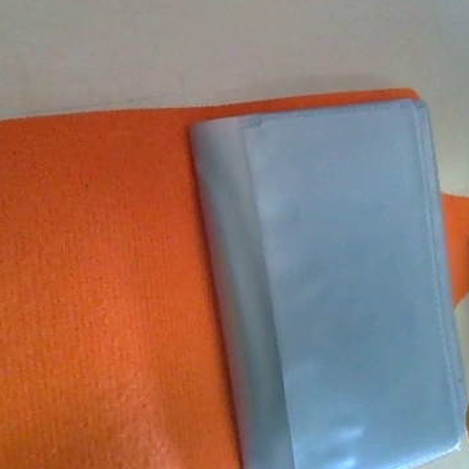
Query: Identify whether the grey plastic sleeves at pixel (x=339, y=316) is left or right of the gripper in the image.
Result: right
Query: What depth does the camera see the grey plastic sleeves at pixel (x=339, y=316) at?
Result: 13cm
